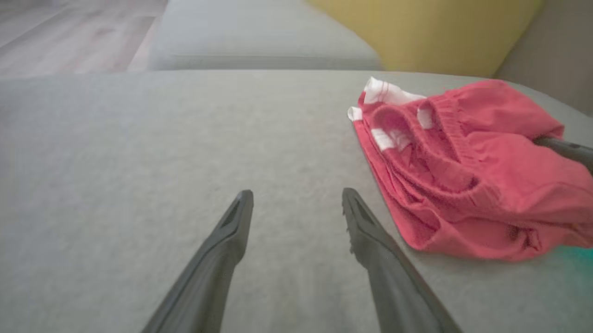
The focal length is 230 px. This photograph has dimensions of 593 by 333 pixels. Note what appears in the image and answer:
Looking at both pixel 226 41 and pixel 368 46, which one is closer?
pixel 226 41

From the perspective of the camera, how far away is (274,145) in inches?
7.54

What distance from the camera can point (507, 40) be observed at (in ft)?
1.76

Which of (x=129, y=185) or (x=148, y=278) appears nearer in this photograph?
(x=148, y=278)

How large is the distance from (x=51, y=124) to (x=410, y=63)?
66.9 centimetres

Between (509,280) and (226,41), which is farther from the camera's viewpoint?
(226,41)

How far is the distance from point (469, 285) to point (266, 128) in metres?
0.19

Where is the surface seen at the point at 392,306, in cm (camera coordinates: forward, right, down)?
(6.2, 2.7, 3.7)

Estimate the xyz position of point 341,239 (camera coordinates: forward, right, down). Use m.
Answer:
(0.140, 0.028, 0.040)

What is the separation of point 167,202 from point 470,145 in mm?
224

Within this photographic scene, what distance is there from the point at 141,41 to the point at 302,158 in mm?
1684

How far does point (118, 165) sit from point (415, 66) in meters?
0.64

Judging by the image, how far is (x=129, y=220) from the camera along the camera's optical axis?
0.13 metres

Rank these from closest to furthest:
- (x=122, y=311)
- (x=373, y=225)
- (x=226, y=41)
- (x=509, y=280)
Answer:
1. (x=373, y=225)
2. (x=122, y=311)
3. (x=509, y=280)
4. (x=226, y=41)

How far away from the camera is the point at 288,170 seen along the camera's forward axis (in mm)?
173

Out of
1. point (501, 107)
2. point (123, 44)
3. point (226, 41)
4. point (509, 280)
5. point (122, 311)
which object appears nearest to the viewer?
point (122, 311)

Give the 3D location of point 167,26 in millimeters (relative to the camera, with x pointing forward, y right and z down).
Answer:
(507, -297, -346)

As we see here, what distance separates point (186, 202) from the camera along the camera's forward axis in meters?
0.14

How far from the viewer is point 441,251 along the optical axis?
146mm

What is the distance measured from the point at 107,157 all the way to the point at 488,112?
30.2 cm

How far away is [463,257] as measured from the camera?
14.6cm

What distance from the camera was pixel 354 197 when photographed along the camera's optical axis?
97 millimetres

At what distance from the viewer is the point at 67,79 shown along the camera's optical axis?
0.814 feet
